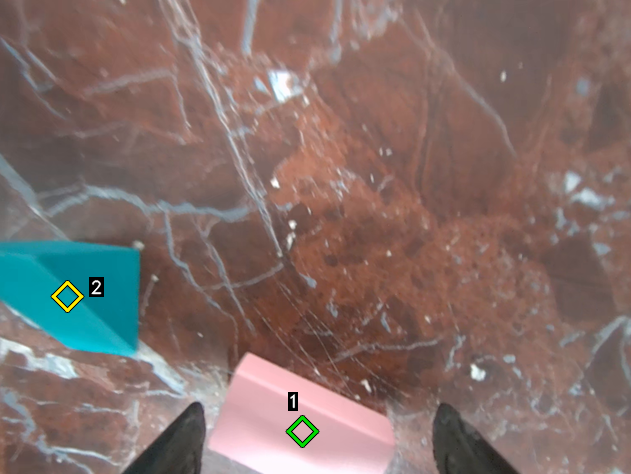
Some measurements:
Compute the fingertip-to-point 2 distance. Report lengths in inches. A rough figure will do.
~3 in
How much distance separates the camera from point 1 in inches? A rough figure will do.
~4 in
